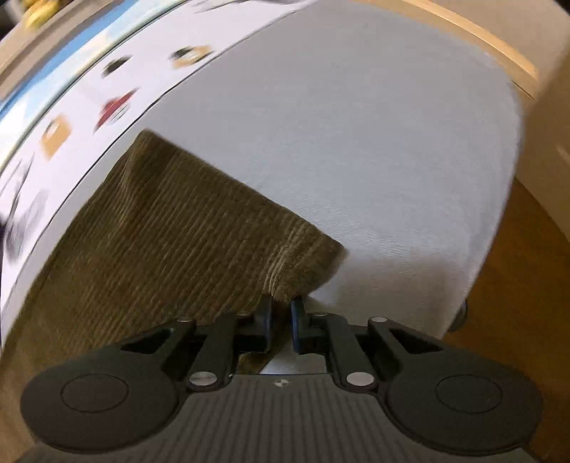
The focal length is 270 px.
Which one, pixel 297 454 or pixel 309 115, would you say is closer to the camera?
pixel 297 454

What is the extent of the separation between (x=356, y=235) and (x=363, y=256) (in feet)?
0.059

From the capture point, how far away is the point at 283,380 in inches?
2.32

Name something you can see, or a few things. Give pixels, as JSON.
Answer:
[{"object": "pant leg", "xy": [171, 228]}]

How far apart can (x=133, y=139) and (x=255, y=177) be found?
17.2 cm

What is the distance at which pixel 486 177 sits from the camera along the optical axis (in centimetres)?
21.6

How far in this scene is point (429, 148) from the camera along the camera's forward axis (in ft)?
0.754

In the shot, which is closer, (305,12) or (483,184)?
(483,184)

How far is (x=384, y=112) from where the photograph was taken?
24.9cm

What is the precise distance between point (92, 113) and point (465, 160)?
1.708 feet

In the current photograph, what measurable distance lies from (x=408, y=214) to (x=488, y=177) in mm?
119

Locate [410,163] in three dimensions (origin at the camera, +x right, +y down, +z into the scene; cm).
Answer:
(11.9, -7.3, 22.5)

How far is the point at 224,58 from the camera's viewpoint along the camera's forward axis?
30.4cm

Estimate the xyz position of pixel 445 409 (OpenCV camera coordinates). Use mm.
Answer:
(35, 37, 42)

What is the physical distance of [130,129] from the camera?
27.4cm

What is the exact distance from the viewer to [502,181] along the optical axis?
0.699 ft

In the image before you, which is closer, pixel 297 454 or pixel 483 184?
pixel 297 454

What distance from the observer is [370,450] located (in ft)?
0.117
